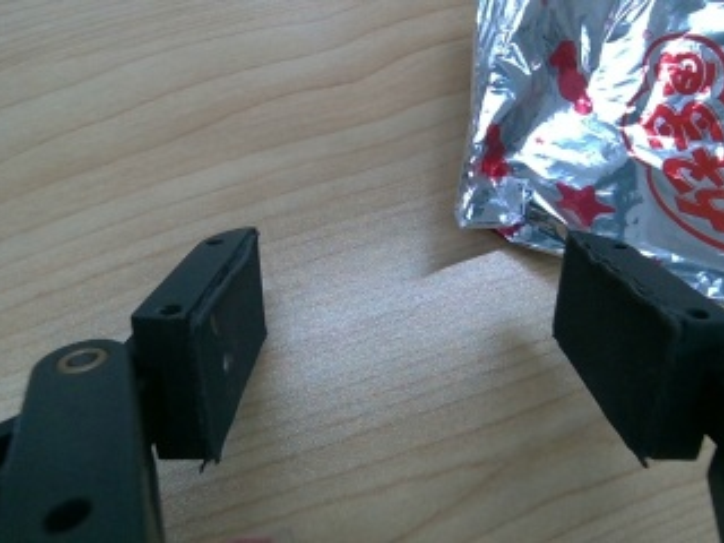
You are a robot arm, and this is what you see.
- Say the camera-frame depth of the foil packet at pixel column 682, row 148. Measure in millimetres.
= 133
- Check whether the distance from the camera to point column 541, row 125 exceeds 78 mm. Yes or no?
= Yes.
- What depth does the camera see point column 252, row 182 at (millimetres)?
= 129
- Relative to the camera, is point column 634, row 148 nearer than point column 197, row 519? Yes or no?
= No.
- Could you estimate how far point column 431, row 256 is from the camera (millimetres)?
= 123
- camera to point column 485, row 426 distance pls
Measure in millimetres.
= 107
